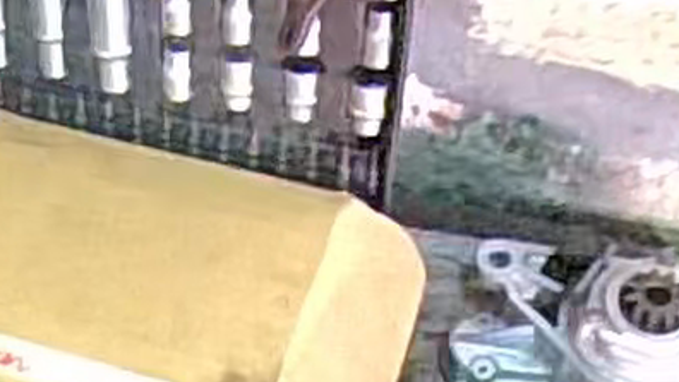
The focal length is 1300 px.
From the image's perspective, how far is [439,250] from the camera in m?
0.95

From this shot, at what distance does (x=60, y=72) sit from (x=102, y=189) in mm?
89

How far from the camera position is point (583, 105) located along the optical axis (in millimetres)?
906

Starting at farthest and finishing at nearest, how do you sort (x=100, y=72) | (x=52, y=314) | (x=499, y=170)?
1. (x=499, y=170)
2. (x=100, y=72)
3. (x=52, y=314)

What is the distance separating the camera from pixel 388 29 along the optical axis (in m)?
0.80

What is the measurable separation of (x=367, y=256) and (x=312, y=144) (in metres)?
0.10

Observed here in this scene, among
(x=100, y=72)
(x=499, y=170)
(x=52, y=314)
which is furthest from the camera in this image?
(x=499, y=170)

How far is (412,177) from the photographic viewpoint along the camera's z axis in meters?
1.00

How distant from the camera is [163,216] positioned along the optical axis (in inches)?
32.91

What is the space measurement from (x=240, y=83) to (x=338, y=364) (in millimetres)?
199

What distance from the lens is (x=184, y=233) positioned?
0.83m

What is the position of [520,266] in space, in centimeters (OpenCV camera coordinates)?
(12.0, 5.1, 88.3)

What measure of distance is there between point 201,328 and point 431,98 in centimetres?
27.6

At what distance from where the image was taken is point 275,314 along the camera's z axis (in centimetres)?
78.5

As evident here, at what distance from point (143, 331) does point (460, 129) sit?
0.31 m

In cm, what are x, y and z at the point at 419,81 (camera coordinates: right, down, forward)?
(5.7, -7.9, 95.1)

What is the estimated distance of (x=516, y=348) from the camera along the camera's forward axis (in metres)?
0.87

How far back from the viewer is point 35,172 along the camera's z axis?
0.86 meters

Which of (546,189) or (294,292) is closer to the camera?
(294,292)

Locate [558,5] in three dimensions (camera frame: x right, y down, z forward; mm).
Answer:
(137, -117, 847)

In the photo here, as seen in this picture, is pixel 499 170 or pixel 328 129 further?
pixel 499 170

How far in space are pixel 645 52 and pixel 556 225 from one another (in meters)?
0.22
